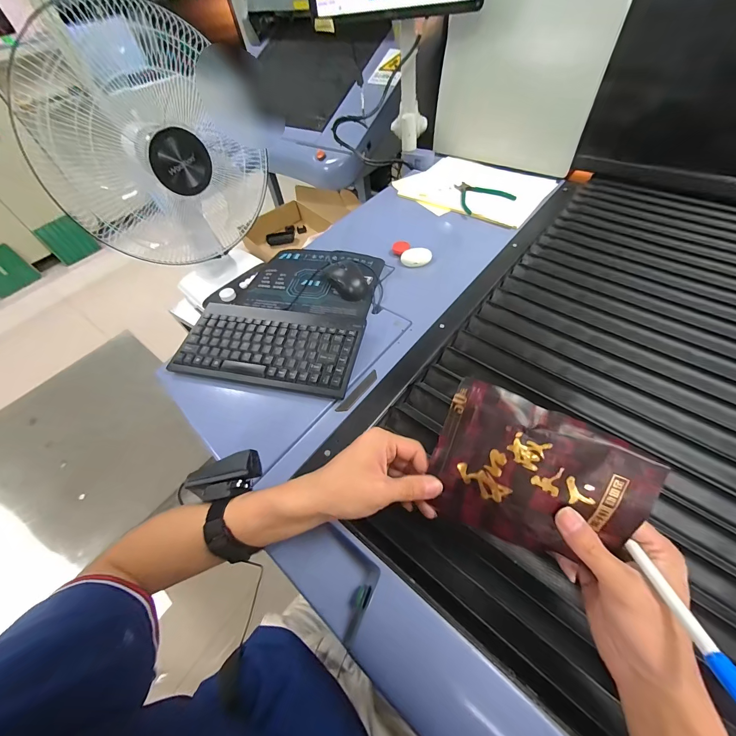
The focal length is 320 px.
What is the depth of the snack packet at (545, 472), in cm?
26.3
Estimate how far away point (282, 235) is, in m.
1.25
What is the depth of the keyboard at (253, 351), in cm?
51.2
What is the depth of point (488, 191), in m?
0.75
